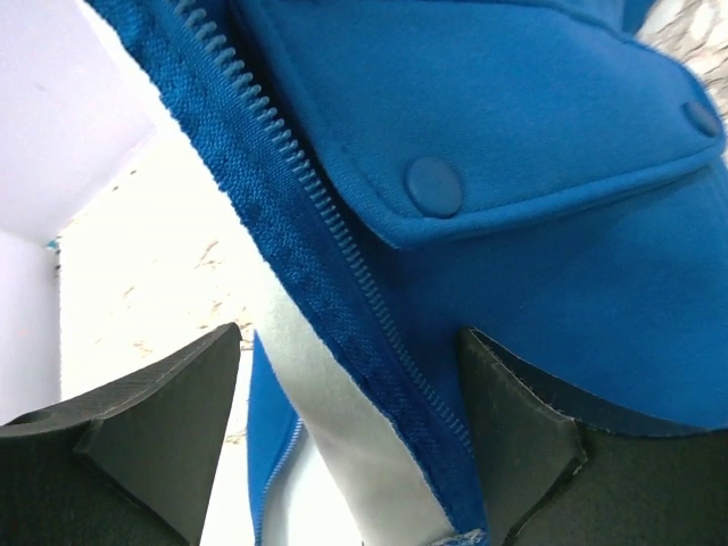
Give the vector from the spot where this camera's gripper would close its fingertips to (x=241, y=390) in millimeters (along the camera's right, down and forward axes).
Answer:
(-98, 74, 221)

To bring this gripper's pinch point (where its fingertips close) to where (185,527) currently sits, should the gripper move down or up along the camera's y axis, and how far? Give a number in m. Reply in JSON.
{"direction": "down", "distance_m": 0.040}

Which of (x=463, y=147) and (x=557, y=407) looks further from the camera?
(x=463, y=147)

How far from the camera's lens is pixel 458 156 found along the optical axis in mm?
122

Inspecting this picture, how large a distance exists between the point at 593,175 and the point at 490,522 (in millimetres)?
104

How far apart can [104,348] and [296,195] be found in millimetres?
479

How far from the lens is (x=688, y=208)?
0.520 feet

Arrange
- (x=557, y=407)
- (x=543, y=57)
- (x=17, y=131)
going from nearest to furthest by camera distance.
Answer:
(x=557, y=407) < (x=543, y=57) < (x=17, y=131)

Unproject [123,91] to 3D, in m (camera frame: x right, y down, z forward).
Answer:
(-0.304, -0.233, 0.549)

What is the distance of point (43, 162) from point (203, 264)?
316mm

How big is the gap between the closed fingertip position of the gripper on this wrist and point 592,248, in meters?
0.09

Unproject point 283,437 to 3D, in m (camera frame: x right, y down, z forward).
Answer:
(-0.056, 0.107, 0.299)

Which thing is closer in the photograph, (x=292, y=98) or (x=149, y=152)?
(x=292, y=98)

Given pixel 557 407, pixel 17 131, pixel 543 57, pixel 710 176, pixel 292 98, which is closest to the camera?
pixel 557 407

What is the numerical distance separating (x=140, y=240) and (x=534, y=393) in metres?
0.53

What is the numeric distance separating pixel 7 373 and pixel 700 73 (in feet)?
2.31

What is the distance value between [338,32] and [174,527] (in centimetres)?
12.5

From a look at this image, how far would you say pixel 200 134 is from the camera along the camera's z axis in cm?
8.5

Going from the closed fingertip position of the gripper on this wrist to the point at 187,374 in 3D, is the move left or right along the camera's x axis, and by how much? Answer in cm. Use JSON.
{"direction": "left", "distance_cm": 3.6}

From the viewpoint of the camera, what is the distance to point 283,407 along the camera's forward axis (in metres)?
0.31

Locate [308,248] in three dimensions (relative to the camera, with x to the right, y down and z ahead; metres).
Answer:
(-0.013, -0.007, 0.097)

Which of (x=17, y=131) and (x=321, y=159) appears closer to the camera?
(x=321, y=159)

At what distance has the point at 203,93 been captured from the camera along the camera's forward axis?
8.2 cm

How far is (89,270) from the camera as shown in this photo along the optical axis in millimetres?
551

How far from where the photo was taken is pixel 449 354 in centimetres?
13.9

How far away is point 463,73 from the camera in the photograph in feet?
0.42

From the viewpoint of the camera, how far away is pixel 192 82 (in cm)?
8.1
